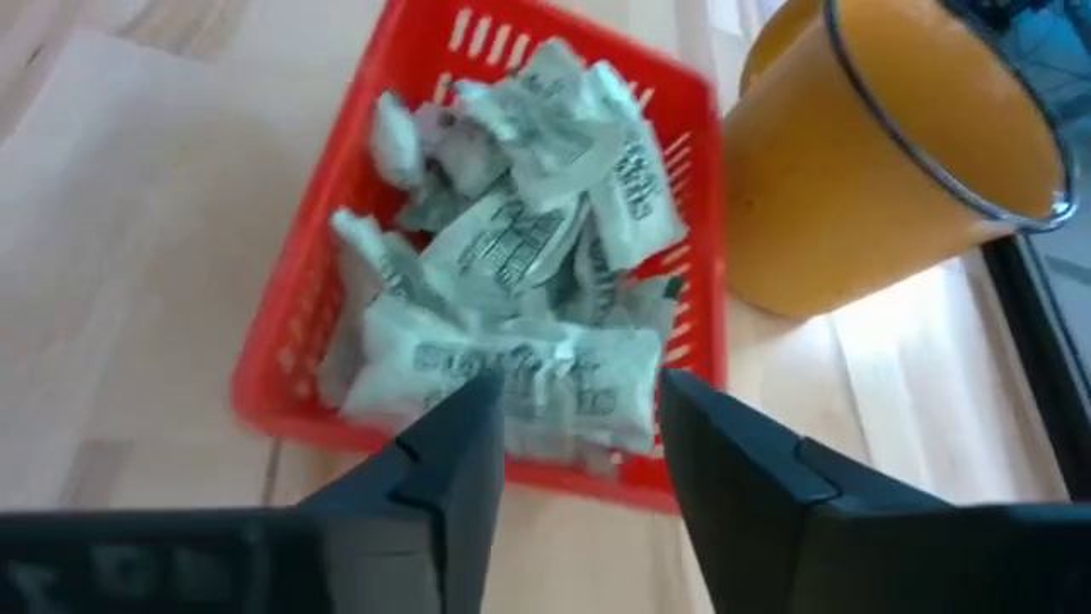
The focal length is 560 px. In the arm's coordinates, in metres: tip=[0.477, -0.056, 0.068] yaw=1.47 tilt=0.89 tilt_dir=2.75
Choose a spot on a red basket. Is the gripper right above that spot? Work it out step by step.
Red basket: pixel (445, 41)
Where the gripper would land: (551, 430)
Gap right in the picture ≈ -0.034 m
Gap up in the picture ≈ 0.121 m
Picture right, in the arm's axes = (cos(yaw), sin(yaw)) = (cos(1.47), sin(1.47)) = (0.101, 0.995)
Picture up, in the arm's axes = (-sin(yaw), cos(yaw)) = (-0.995, 0.101)
Move = gap right · picture right + gap up · picture up = -0.034 · (0.101, 0.995) + 0.121 · (-0.995, 0.101) = (-0.124, -0.022) m
New position = tip + move = (0.477, -0.056) + (-0.124, -0.022) = (0.353, -0.078) m
Length of the move = √((-0.124)² + (-0.022)²) = 0.126 m
Lined up (within 0.02 m)? 0.126 ≥ 0.02, so no
